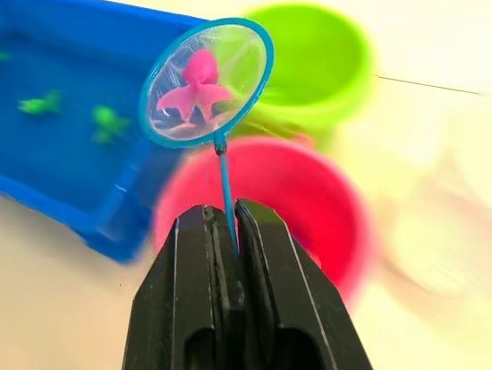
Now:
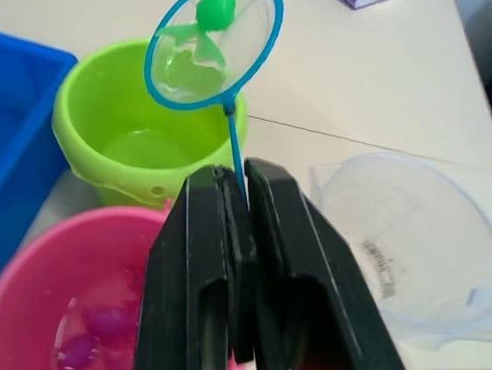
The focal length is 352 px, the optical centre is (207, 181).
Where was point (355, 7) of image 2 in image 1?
out of view
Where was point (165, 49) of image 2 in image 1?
moved
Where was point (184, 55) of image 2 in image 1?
moved
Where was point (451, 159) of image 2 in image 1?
out of view
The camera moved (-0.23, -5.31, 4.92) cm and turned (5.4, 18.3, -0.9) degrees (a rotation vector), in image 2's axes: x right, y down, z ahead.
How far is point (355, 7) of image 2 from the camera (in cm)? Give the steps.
Same point in image 1: out of view, so can't triangulate
Depth by eye ≈ 47.7 cm
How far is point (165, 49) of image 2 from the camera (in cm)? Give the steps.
Same point in image 1: it moved, so can't triangulate
Depth by eye ≈ 17.5 cm
